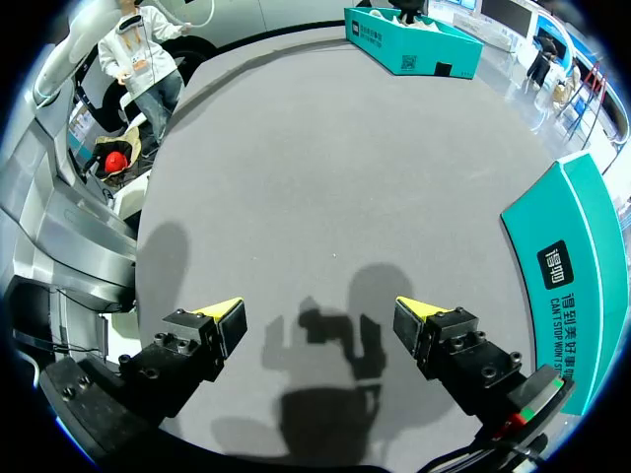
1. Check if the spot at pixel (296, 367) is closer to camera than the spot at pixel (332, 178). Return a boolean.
true
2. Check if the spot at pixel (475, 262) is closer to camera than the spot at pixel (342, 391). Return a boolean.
false
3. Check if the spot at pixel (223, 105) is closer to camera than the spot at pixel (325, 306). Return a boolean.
false
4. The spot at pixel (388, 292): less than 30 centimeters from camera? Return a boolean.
true
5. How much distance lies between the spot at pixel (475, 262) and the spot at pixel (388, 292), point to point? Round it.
13 centimeters
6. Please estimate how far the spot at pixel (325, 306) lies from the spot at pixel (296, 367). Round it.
8 centimeters
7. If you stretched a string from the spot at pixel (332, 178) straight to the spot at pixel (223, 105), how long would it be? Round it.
36 centimeters
